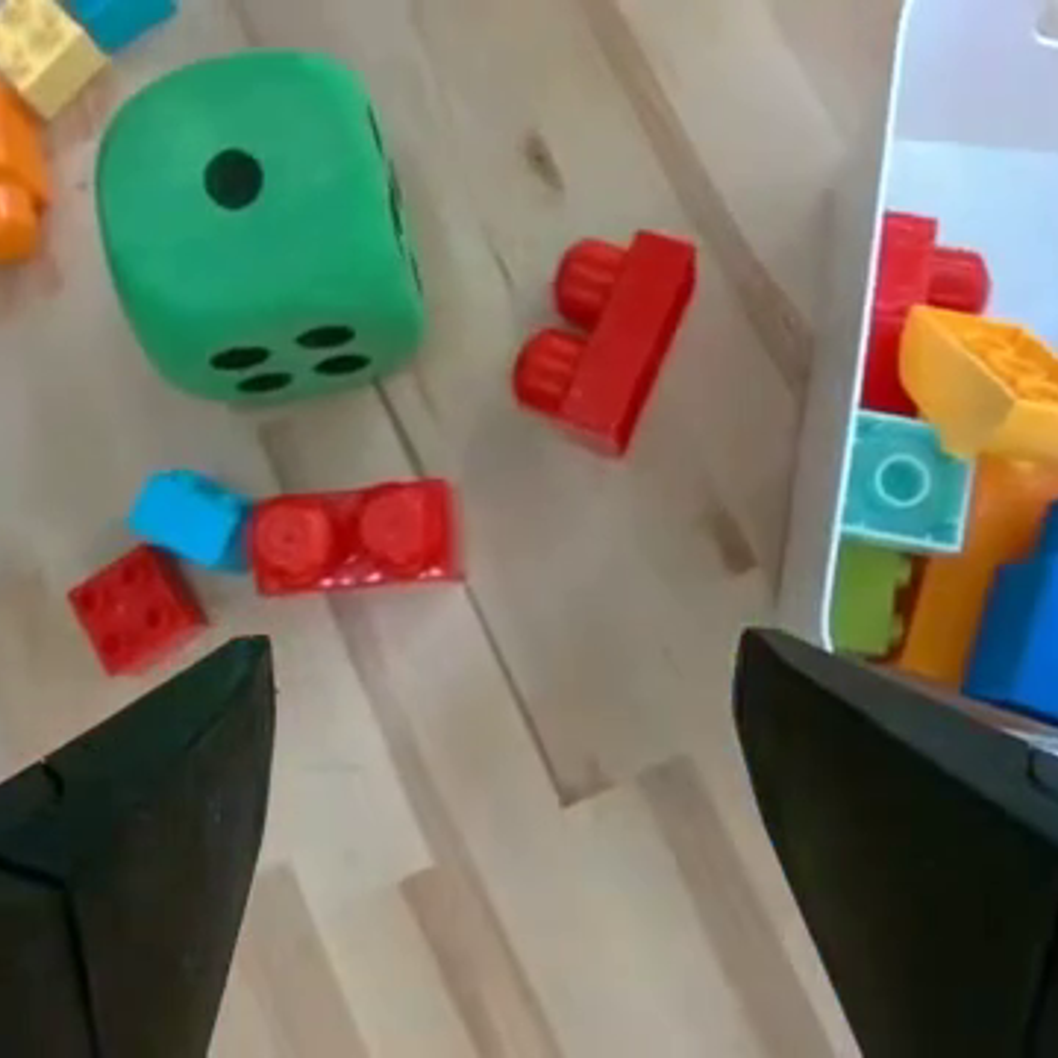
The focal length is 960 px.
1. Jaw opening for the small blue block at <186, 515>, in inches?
~1.4 inches.
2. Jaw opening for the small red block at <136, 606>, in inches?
~1.4 inches.
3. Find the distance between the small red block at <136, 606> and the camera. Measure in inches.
~12.0 inches.
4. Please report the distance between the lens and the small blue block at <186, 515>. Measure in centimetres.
~29.4 centimetres.
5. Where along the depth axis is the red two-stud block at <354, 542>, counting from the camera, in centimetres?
~28.6 centimetres.
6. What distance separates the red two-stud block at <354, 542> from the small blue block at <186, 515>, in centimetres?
~5.3 centimetres.
